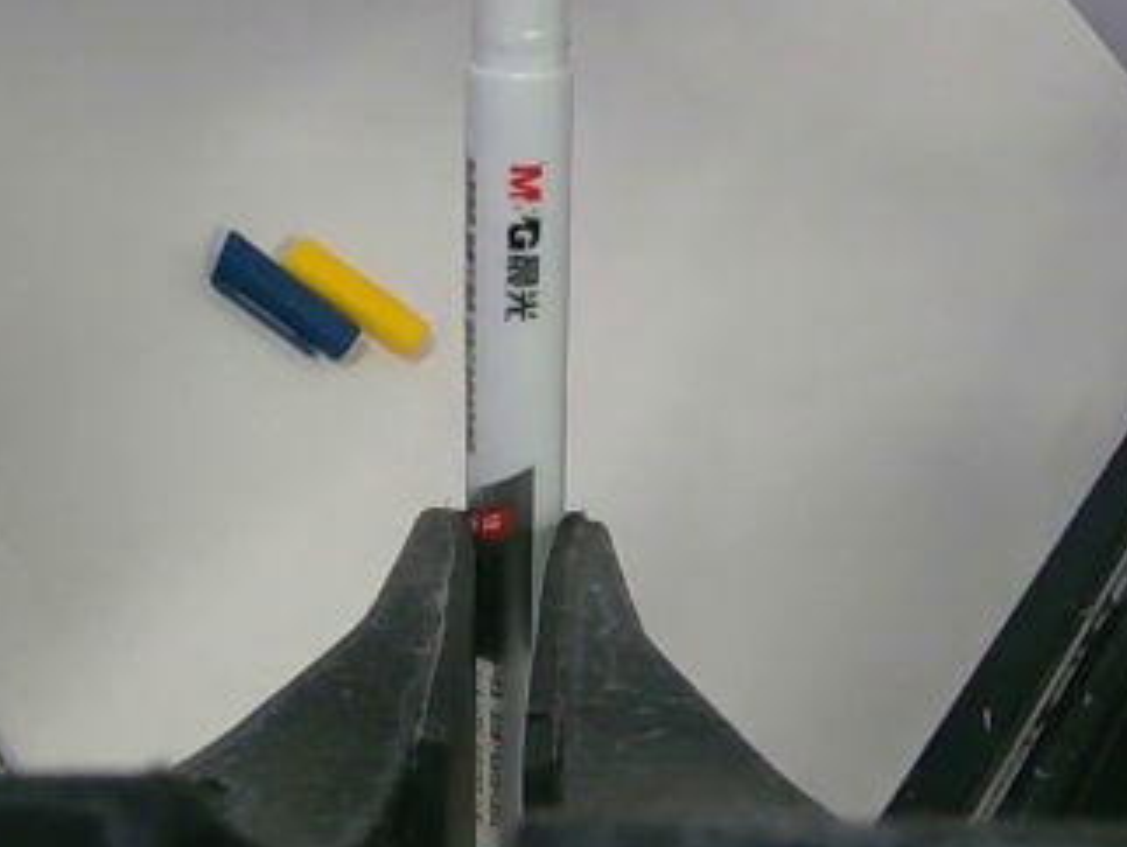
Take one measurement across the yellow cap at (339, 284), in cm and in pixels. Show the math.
Actual span ≈ 4.4 cm
Edge pixels: (289, 246), (426, 349)
Span in the image = sqrt((426 - 289)^2 + (349 - 246)^2) = 171 px
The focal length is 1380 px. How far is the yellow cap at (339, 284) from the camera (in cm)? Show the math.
Distance from the camera = focal length * actual span / span in the image = 1380 * 4.4 / 171 = 35.5 cm
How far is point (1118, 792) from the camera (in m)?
0.42
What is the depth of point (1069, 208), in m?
0.56
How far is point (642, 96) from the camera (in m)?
0.45
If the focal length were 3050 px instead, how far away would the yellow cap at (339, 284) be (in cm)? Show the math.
Distance from the camera = focal length * actual span / span in the image = 3050 * 4.4 / 171 = 78.5 cm
